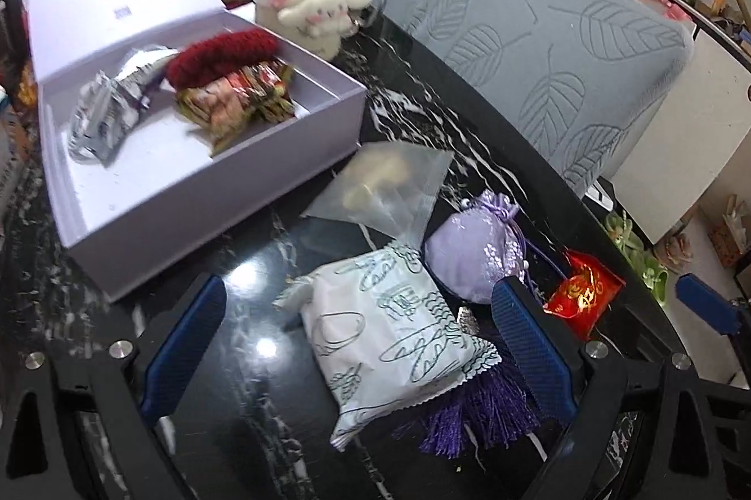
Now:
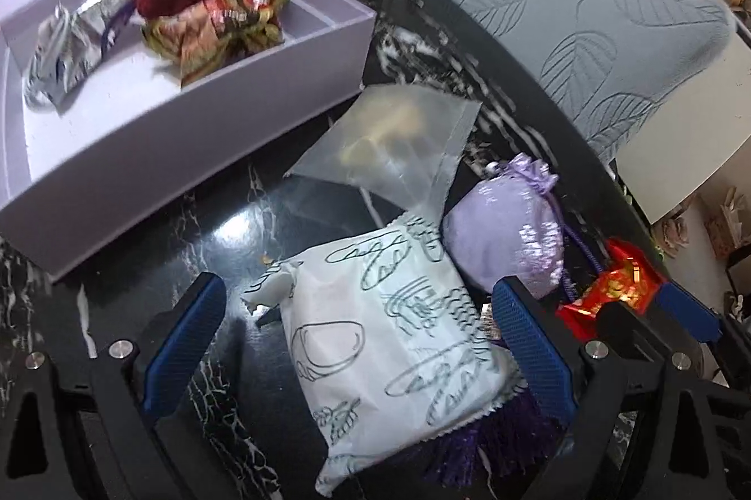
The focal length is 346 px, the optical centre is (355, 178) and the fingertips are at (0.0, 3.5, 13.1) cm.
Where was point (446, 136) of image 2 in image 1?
[424, 181]
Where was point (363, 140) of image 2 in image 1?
[360, 187]
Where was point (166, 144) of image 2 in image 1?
[210, 195]
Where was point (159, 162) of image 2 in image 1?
[204, 208]
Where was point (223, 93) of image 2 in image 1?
[250, 157]
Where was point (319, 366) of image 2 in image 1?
[332, 343]
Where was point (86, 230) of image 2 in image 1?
[144, 260]
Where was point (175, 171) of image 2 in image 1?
[213, 216]
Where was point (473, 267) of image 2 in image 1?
[448, 279]
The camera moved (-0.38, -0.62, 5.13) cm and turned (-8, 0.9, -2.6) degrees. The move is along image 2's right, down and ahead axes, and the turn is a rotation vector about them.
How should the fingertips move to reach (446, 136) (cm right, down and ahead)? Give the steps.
Match in image 1: (424, 181)
Lens distortion: small
Without the rotation = (424, 181) rotated by (8, -0.9, 2.6) degrees = (420, 136)
Parallax in x = 420 − 446 = -26 px
Pixels from centre = 420 − 355 = 65 px
Depth = (focal length × move right − pixels from centre × move ahead) ÷ parallax = (346 × (-0.38) − 65 × 5.13) ÷ (-26) = (-131.48 − 333.45) ÷ (-26) = -464.93 ÷ (-26) = 17.9 cm
Right of the camera = (x − centre x) × depth ÷ focal length = (446 − 355) × 17.9 ÷ 346 = 4.7 cm
Down from the camera = (y − centre y) × depth ÷ focal length = (136 − 178) × 17.9 ÷ 346 = -2.2 cm
From the fingertips = (right, down, depth) − fingertips = (4.7, -2.2, 17.9) − (0.0, 3.5, 13.1) = (4.7, -5.7, 4.8) cm
Would the fingertips close on that exact spot? no
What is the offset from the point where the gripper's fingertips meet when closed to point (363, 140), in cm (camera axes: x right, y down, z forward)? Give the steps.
Match in image 1: (360, 187)
Lens distortion: small
Without the rotation = (360, 187) rotated by (8, -0.9, 2.6) degrees = (355, 139)
Parallax in x = 355 − 363 = -8 px, too small to triangulate
Depth by eye ≈ 16.5 cm
Right of the camera = (x − centre x) × depth ÷ focal length = (363 − 355) × 16.5 ÷ 346 = 0.4 cm
Down from the camera = (y − centre y) × depth ÷ focal length = (140 − 178) × 16.5 ÷ 346 = -1.8 cm
From the fingertips = (right, down, depth) − fingertips = (0.4, -1.8, 16.5) − (0.0, 3.5, 13.1) = (0.4, -5.3, 3.4) cm
Would the fingertips close on that exact spot? no
